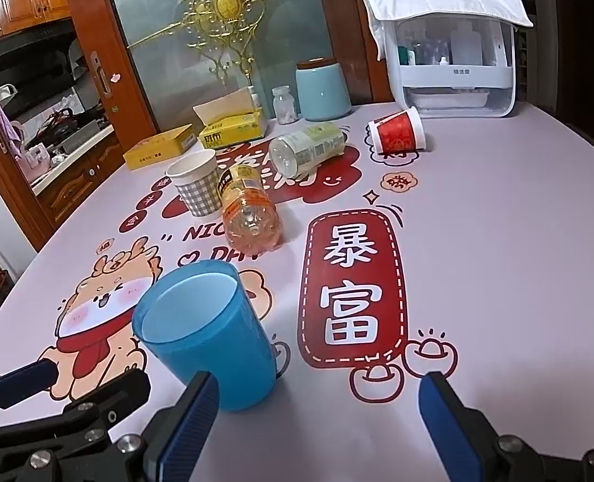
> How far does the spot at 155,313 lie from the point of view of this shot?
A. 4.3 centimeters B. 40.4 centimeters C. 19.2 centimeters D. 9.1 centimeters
C.
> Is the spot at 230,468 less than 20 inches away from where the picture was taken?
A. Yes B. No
A.
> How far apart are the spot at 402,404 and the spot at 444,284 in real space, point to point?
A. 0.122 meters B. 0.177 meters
A.
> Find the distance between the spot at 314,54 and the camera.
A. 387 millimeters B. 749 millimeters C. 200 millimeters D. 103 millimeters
B.
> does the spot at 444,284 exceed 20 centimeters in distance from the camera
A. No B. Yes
B.
